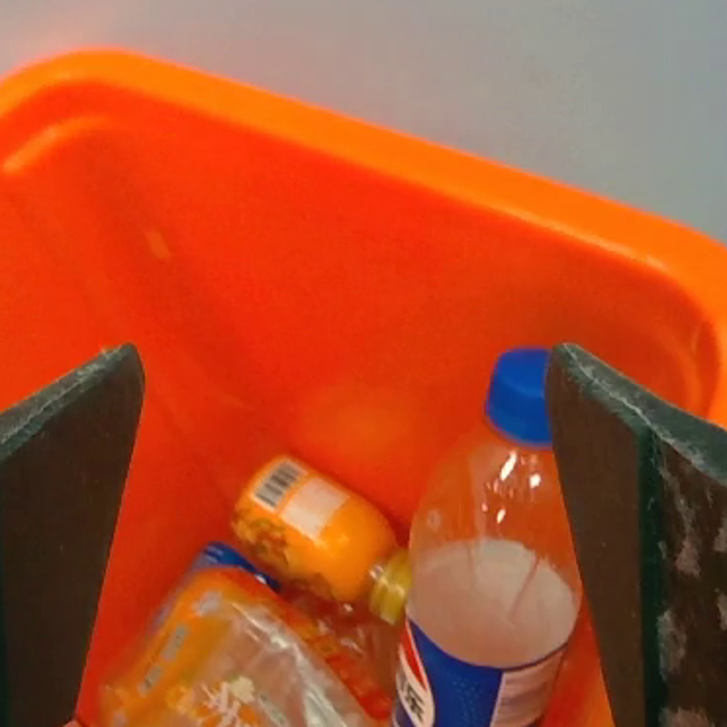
The gripper won't move. Which way, right or left in this image, does the bottle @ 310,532 have to travel to get in line with it?

right

Is the blue cap @ 514,400 to the left of the fingers? Answer yes or no.

No

With respect to the bottle, is the blue Pepsi label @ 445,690 on the right or the left as seen in the photo?

right

To get to the bottle, which way along the depth axis does the blue cap @ 514,400 move, closer to the camera or farther from it?

farther

The blue Pepsi label is where the bottle needs to go. Does it have to move closer to the camera or farther from the camera?

closer

Tell me whether the blue Pepsi label needs to go down or up in the image to reach the blue cap @ 514,400.

up

